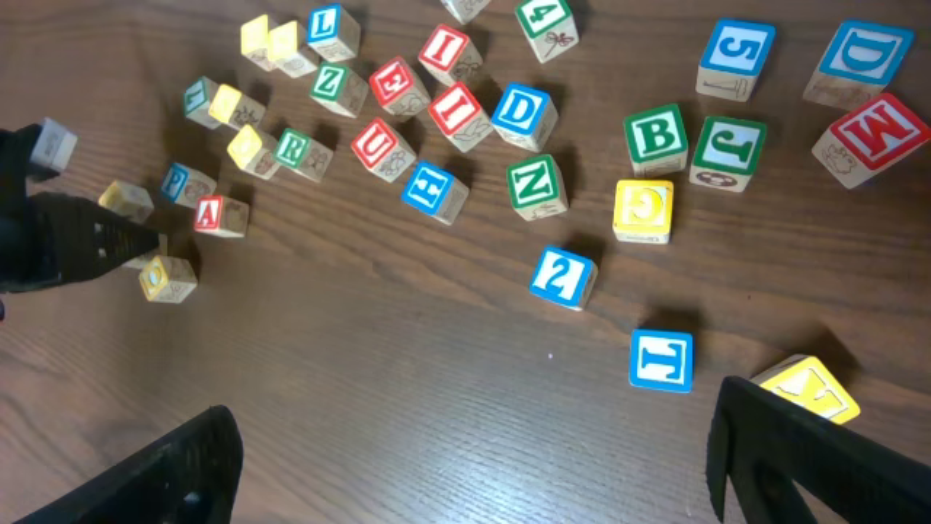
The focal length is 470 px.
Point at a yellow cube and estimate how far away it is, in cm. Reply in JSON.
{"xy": [645, 195], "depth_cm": 26.2}
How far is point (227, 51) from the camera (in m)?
0.47
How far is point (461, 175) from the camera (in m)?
0.34
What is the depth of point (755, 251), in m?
0.26
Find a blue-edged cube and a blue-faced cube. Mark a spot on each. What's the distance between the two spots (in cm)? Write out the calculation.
Blue-edged cube: pixel (742, 38), depth ≈ 25.6 cm
Blue-faced cube: pixel (661, 348), depth ≈ 24.7 cm
Difference in the image plane ≈ 17.5 cm
Depth difference = 25.6 − 24.7 = 0.9 cm
Distance = √(difference in the image plane² + depth difference²) = √(17.5² + 0.9²) = 17.5 cm
